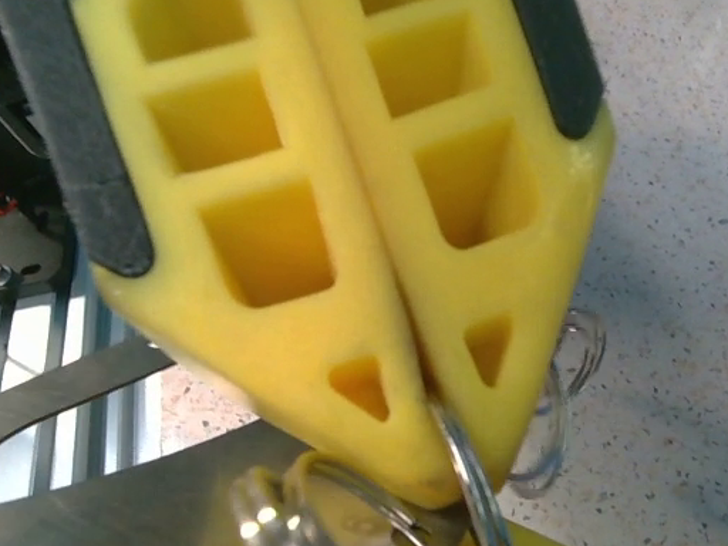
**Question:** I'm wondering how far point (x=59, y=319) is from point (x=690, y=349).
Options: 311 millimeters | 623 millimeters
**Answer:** 311 millimeters

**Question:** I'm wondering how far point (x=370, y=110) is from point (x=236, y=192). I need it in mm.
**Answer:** 14 millimeters

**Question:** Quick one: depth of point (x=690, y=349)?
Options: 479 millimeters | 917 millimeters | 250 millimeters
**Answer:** 250 millimeters

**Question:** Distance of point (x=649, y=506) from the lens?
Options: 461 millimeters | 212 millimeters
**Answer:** 212 millimeters

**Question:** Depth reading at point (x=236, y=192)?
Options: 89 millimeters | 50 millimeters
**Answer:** 50 millimeters

